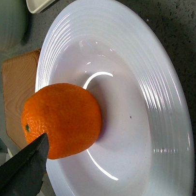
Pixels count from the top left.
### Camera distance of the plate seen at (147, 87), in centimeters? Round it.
11 centimeters.

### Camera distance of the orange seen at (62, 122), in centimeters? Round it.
16 centimeters.

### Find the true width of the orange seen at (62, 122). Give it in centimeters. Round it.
7 centimeters.

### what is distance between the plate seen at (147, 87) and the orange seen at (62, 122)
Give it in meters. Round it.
0.08 meters.

